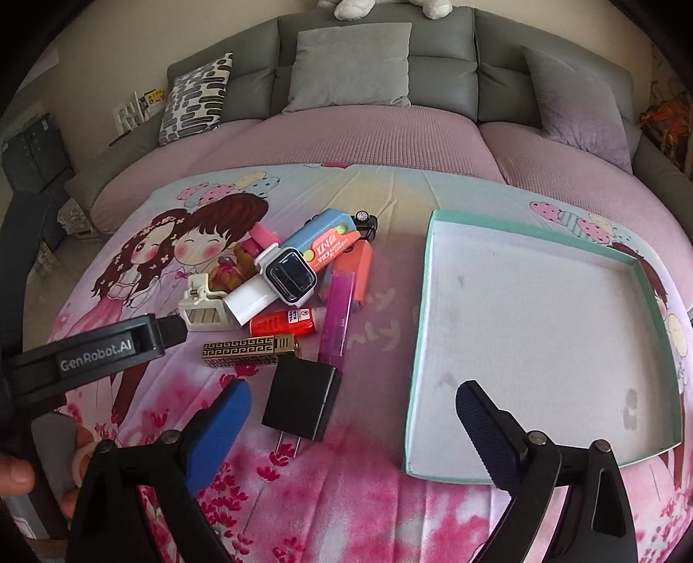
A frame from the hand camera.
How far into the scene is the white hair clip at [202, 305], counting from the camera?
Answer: ~208 millimeters
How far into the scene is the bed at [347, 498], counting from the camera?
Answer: ~141 millimeters
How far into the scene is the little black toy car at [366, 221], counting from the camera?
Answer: ~253 millimeters
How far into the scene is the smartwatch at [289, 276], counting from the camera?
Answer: ~201 millimeters
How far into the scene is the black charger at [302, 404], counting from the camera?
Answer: ~160 millimeters
